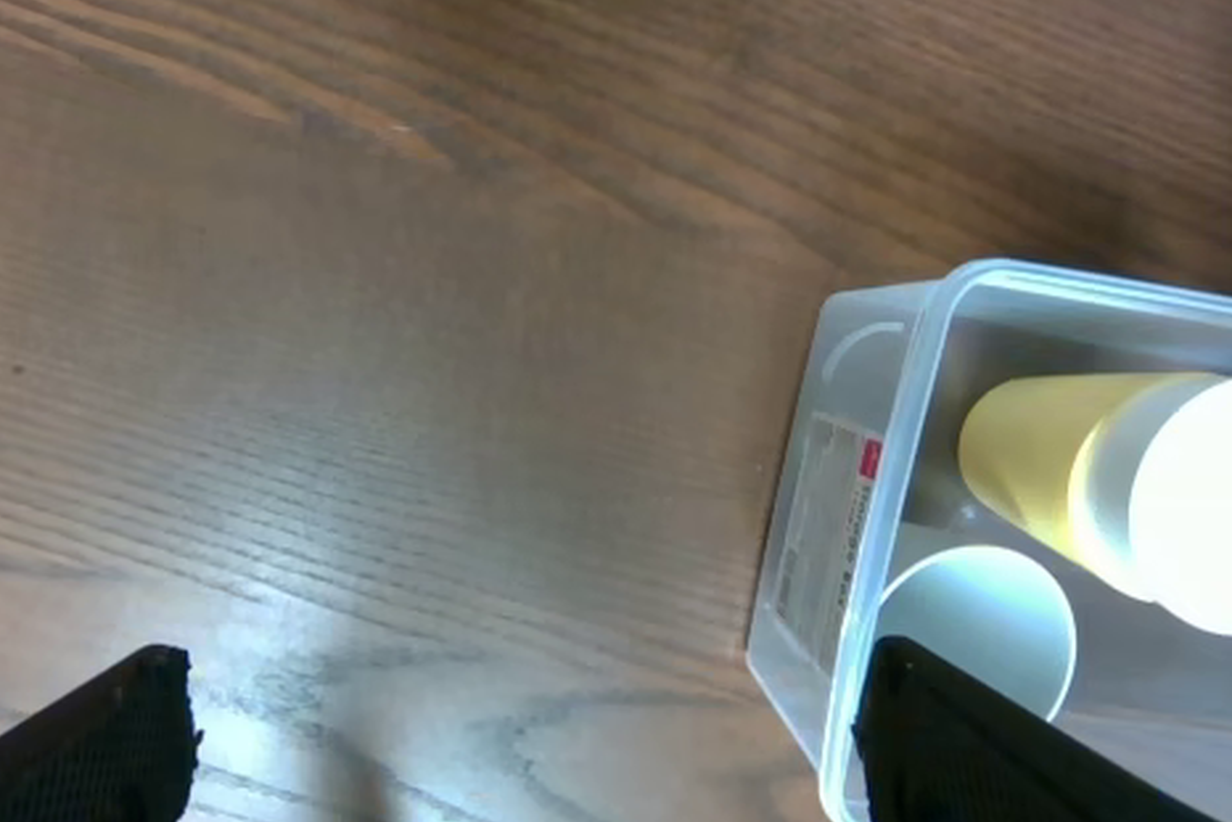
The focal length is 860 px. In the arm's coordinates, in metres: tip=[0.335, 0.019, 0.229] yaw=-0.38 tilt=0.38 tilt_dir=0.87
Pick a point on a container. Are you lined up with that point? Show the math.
Container: at (1209, 709)
Spot straight below the gripper: (426, 410)
Gap right in the image ≈ 0.355 m
Gap up in the image ≈ -0.138 m
Image right, in the arm's axes = (cos(yaw), sin(yaw)) = (cos(-0.38), sin(-0.38)) = (0.929, -0.371)
Image up, in the arm's axes = (-sin(yaw), cos(yaw)) = (0.371, 0.929)
Move = gap right * image right + gap up * image up = 0.355 * (0.929, -0.371) + (-0.138) * (0.371, 0.929) = (0.279, -0.260) m
Target = tip + move = (0.335, 0.019) + (0.279, -0.260) = (0.614, -0.241) m
Distance to move = sqrt(0.279^2 + (-0.260)^2) = 0.381 m
Lined up (within 0.02 m)? 0.381 >= 0.02, so no
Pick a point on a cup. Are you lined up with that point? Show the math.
Cup: at (974, 601)
Spot straight below the gripper: (426, 410)
Gap right in the image ≈ 0.181 m
Gap up in the image ≈ -0.056 m
Image right, in the arm's axes = (cos(yaw), sin(yaw)) = (cos(-0.38), sin(-0.38)) = (0.929, -0.371)
Image up, in the arm's axes = (-sin(yaw), cos(yaw)) = (0.371, 0.929)
Move = gap right * image right + gap up * image up = 0.181 * (0.929, -0.371) + (-0.056) * (0.371, 0.929) = (0.147, -0.119) m
Target = tip + move = (0.335, 0.019) + (0.147, -0.119) = (0.482, -0.100) m
Distance to move = sqrt(0.147^2 + (-0.119)^2) = 0.189 m
Lined up (within 0.02 m)? 0.189 >= 0.02, so no
